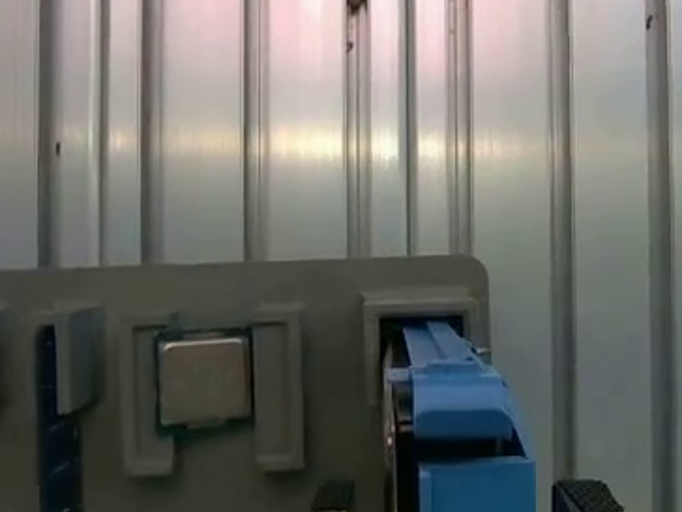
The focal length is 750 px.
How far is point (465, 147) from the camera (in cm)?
29.3
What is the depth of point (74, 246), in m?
0.285
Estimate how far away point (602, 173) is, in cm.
29.5
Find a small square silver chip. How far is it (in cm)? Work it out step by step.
Position in the image: (203, 366)
Edges: (158, 380), (248, 380)
Size in the image = 248 - 158 = 90 px
True size ≈ 3.2 cm
Depth = focal length × true size / size in the image = 750 × 3.2 / 90 = 26.7 cm
